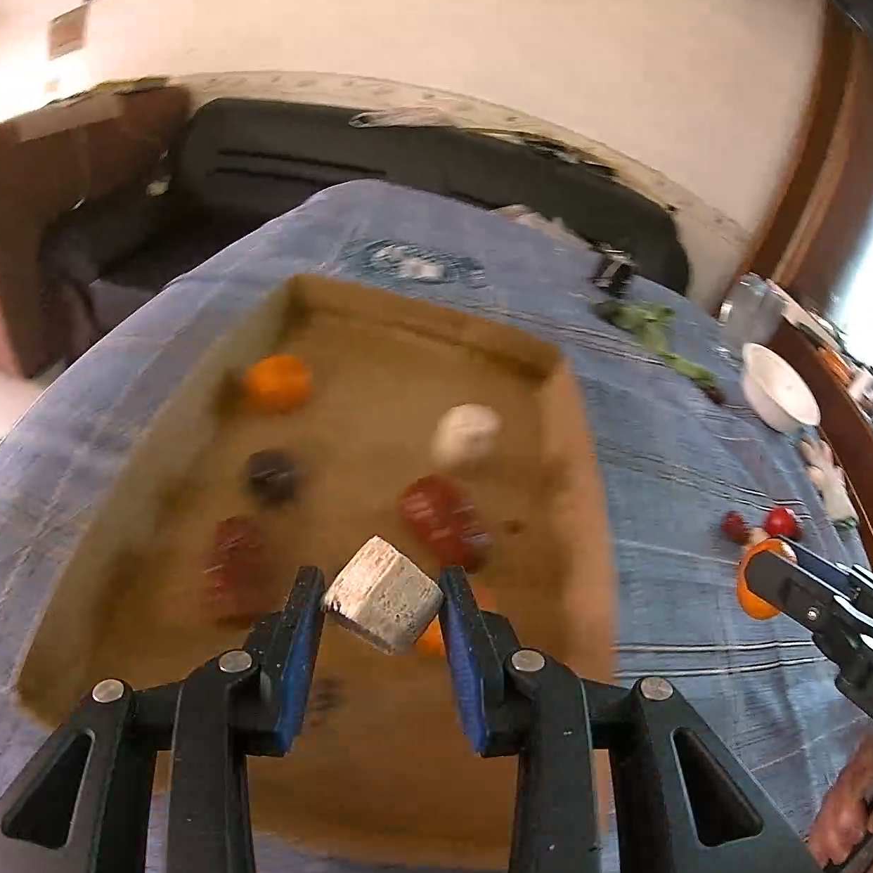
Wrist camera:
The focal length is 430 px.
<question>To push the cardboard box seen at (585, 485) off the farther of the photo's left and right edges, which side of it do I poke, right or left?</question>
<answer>right</answer>
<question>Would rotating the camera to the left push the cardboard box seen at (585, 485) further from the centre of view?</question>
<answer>yes</answer>
